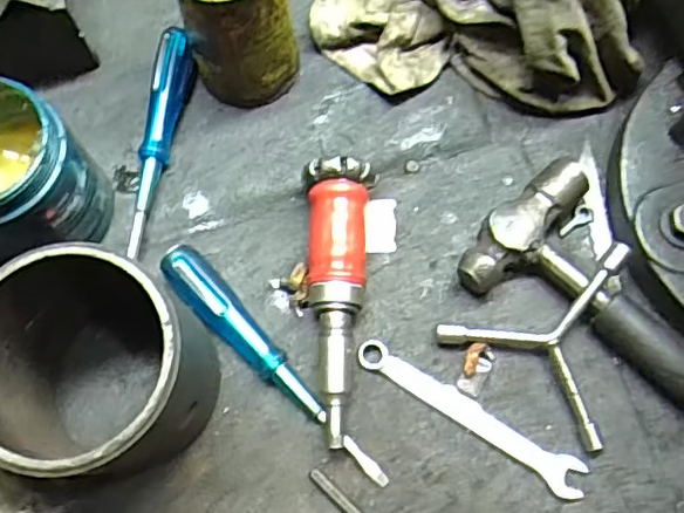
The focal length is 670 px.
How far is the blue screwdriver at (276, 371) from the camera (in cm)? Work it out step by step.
Edges: (166, 250), (387, 483)
Real size across the view ≈ 20.2 cm
Apparent size = sqrt((387 - 166)^2 + (483 - 250)^2) = 321 px
Distance from the camera = focal length * real size / apparent size = 670 * 20.2 / 321 = 42.2 cm
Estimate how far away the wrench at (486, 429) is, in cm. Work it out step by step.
Edges: (360, 345), (584, 494)
Real size across the view ≈ 16.6 cm
Apparent size = sqrt((584 - 360)^2 + (494 - 345)^2) = 269 px
Distance from the camera = focal length * real size / apparent size = 670 * 16.6 / 269 = 41.3 cm
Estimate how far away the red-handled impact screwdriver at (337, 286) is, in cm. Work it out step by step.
Edges: (337, 157), (337, 450)
Real size across the view ≈ 18.7 cm
Apparent size = 450 - 157 = 293 px
Distance from the camera = focal length * real size / apparent size = 670 * 18.7 / 293 = 42.8 cm
